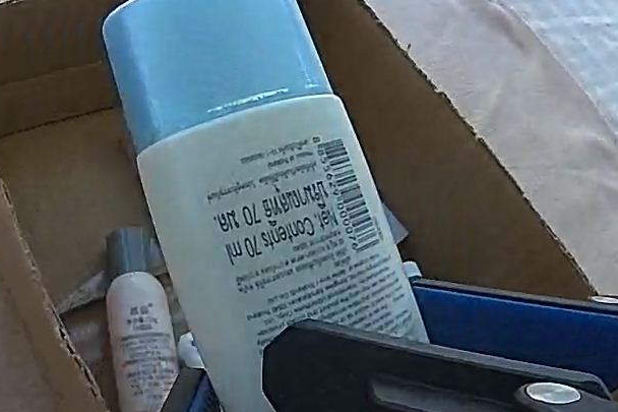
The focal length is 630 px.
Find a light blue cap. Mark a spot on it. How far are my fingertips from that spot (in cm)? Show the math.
Where the fingertips would meet: at (329, 384), depth ≈ 13.1 cm
Light blue cap: at (200, 49), depth ≈ 11.0 cm
Forward = object depth - fingertip depth = 11.0 - 13.1 = -2.1 cm
Right of the fingertips ≈ -2.4 cm
Down from the fingertips ≈ -6.6 cm
Distance = sqrt(forward^2 + right^2 + down^2) = sqrt((-2.1)^2 + (-2.4)^2 + (-6.6)^2) = 7.3 cm
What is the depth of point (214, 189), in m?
0.108
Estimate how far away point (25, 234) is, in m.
0.203
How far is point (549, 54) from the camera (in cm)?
45.0
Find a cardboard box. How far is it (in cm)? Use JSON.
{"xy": [48, 164], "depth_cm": 22.2}
